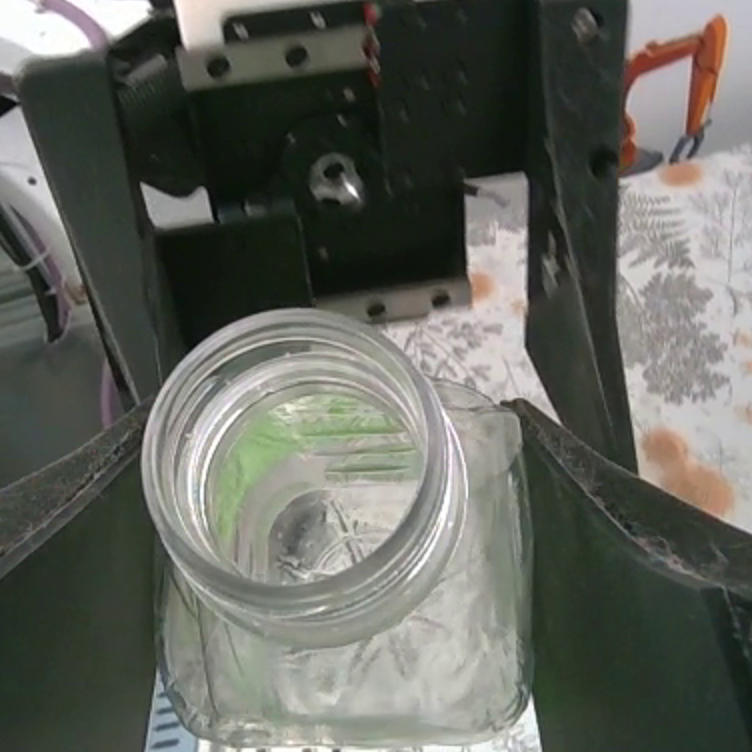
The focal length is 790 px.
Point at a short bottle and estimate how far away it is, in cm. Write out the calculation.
Position in the image: (369, 653)
Opposite edges: (337, 317), (337, 745)
Size in pixels = 745 − 317 = 428 px
Real size ≈ 6.0 cm
Distance from the camera = focal length × real size ÷ size in pixels = 790 × 6.0 ÷ 428 = 11.1 cm
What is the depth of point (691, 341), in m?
0.62
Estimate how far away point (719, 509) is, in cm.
50.9
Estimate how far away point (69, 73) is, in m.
0.17
